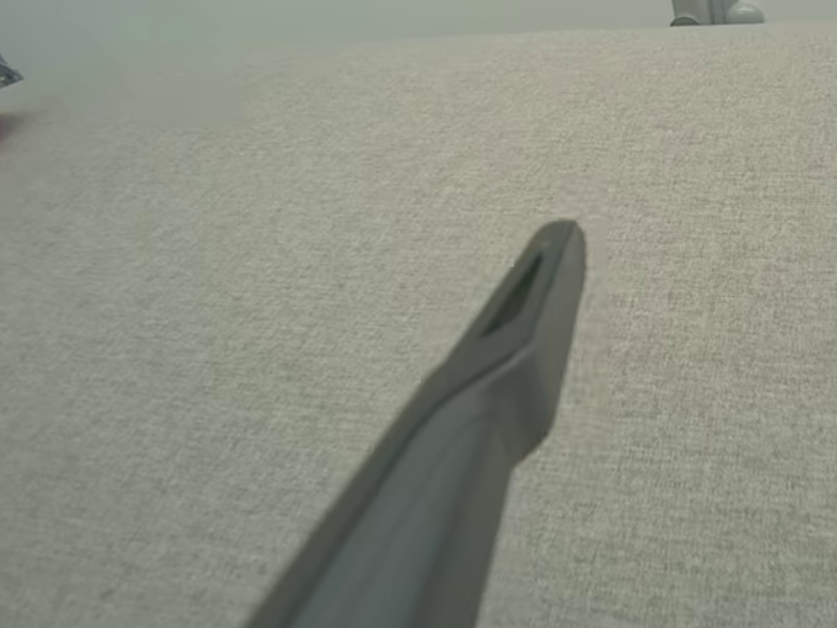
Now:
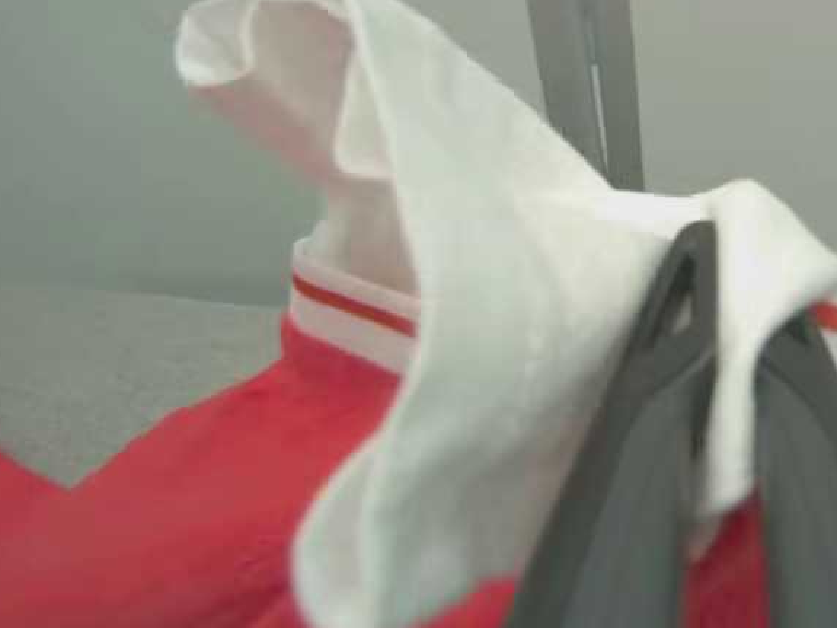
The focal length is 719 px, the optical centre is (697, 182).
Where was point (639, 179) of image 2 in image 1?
out of view
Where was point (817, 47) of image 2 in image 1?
out of view
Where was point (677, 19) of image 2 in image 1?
out of view
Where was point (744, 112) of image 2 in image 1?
out of view
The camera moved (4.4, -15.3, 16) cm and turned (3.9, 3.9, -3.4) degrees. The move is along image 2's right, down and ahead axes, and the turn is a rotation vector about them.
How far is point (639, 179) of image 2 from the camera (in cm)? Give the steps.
In image 1: out of view, so can't triangulate
Depth ≈ 59.2 cm
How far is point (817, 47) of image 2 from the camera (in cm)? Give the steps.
In image 1: out of view, so can't triangulate
Depth ≈ 51.6 cm
